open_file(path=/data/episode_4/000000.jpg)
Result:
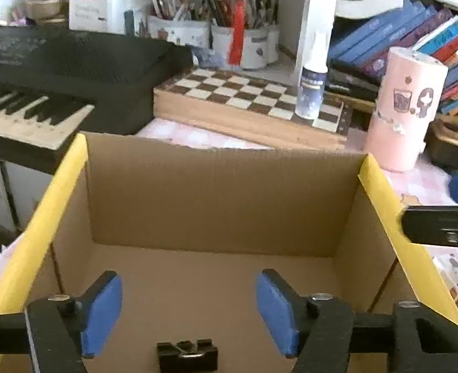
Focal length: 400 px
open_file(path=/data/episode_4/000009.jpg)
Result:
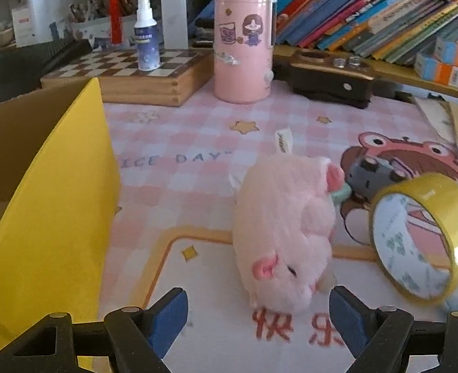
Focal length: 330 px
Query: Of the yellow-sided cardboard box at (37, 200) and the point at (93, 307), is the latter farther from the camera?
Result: Yes.
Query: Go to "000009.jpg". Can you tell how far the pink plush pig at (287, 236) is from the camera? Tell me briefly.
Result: Close to 19.4 centimetres.
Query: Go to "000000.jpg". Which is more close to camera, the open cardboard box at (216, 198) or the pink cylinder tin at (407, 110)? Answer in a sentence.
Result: The open cardboard box is closer to the camera.
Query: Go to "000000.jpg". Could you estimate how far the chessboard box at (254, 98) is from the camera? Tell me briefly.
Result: Looks like 57.4 centimetres.
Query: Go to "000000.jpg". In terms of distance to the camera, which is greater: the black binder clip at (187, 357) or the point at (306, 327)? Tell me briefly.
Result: The black binder clip at (187, 357), I'd say.
